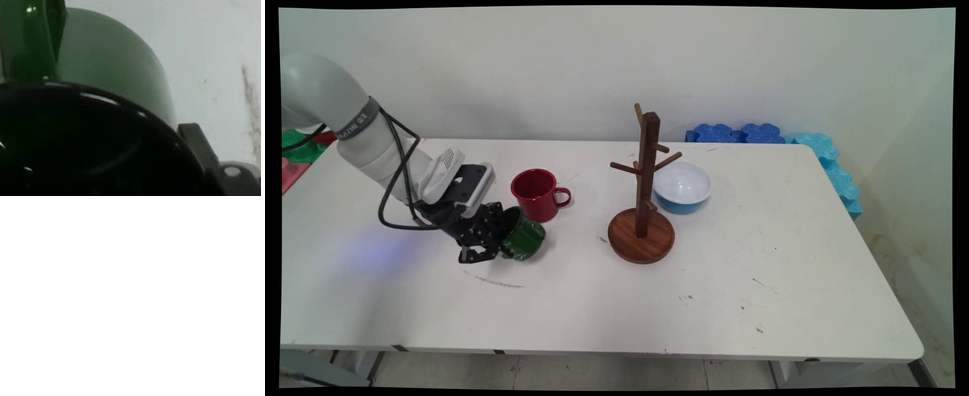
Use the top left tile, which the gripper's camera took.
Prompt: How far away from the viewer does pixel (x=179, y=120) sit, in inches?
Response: 10.3

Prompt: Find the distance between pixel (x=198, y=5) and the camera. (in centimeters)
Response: 26.4

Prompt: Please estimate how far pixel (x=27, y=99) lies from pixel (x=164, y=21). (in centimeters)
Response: 13.5

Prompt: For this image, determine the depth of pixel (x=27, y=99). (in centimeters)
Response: 14.0

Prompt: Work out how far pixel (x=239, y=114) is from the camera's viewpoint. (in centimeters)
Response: 26.3

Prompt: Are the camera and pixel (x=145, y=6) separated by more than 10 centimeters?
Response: Yep

